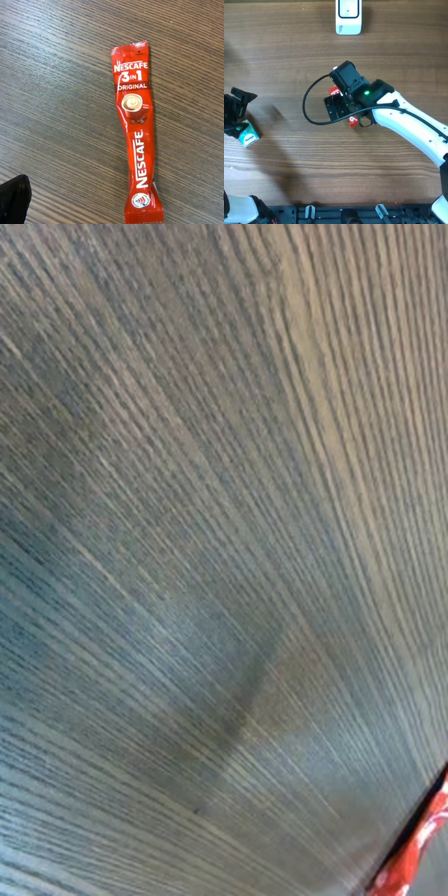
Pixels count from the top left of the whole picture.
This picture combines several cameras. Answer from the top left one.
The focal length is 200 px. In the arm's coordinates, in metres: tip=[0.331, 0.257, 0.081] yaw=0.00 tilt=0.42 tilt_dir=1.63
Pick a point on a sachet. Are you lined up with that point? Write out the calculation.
Sachet: pixel (134, 134)
Going straight down, the gripper lands at: (130, 152)
Error right in the image ≈ 0.003 m
Error up in the image ≈ 0.015 m
Image right, in the arm's axes = (cos(yaw), sin(yaw)) = (cos(0.00), sin(0.00)) = (1.000, 0.000)
Image up, in the arm's axes = (-sin(yaw), cos(yaw)) = (0.000, 1.000)
Move = error right × image right + error up × image up = 0.003 × (1.000, 0.000) + 0.015 × (0.000, 1.000) = (0.003, 0.015) m
Target = tip + move = (0.331, 0.257) + (0.003, 0.015) = (0.334, 0.272) m
Length of the move = √(0.003² + 0.015²) = 0.015 m
Lined up (within 0.02 m)? 0.015 < 0.02, so yes
